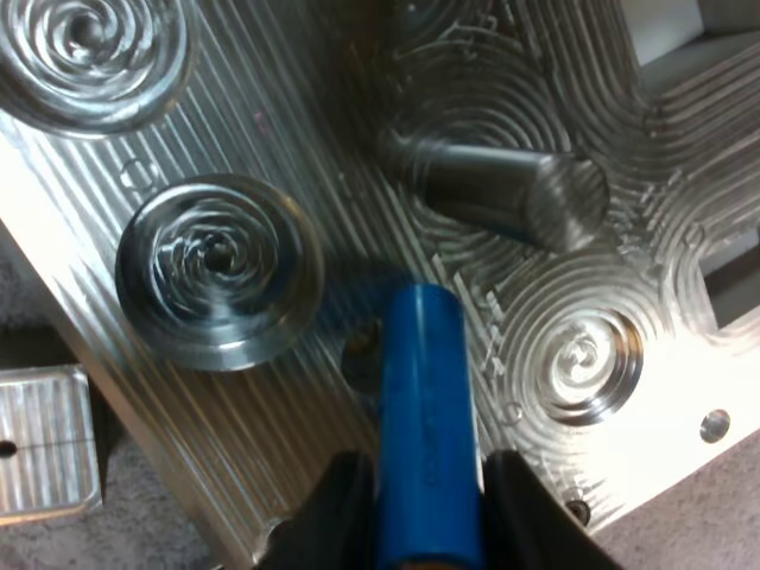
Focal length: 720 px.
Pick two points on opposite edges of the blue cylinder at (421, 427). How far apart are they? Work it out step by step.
Real size ~ 1.4 cm
Opposite edges: (382, 427), (474, 427)
Size in pixels = 474 - 382 = 92 px
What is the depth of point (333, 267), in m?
0.154
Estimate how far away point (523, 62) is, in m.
0.156
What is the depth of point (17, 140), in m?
0.130
